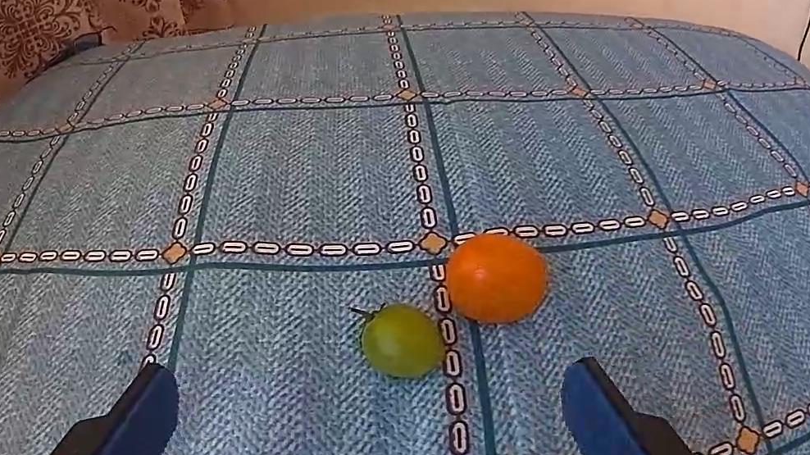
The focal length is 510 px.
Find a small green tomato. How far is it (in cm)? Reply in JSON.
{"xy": [401, 339], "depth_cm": 18.2}
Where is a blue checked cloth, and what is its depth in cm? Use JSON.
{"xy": [292, 175], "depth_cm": 27.5}
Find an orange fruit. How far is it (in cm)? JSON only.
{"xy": [494, 277], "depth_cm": 19.3}
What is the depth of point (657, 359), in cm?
18.6
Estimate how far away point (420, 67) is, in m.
0.362
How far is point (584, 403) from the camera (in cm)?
9.9
